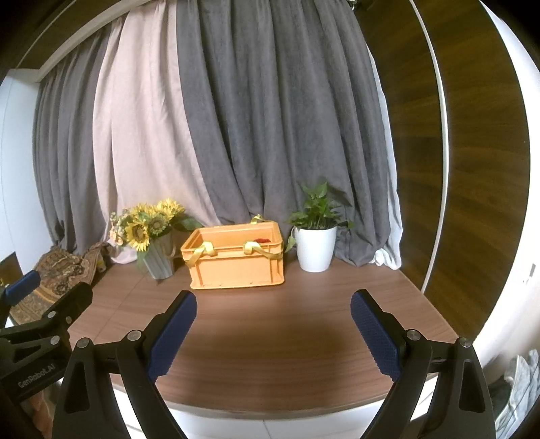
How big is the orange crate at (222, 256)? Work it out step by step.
Physical size ~ 28.2 cm
Edges: (183, 259), (283, 251)
Size in the image = sqrt((283 - 183)**2 + (259 - 251)**2) = 100 px
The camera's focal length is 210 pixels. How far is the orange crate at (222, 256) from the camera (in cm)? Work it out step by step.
Distance from the camera = focal length * physical size / size in the image = 210 * 28.2 / 100 = 59.2 cm
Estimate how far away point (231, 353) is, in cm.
37.7
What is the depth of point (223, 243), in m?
0.721
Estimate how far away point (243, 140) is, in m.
0.643
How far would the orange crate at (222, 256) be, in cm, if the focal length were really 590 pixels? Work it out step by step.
Distance from the camera = focal length * physical size / size in the image = 590 * 28.2 / 100 = 166.4 cm
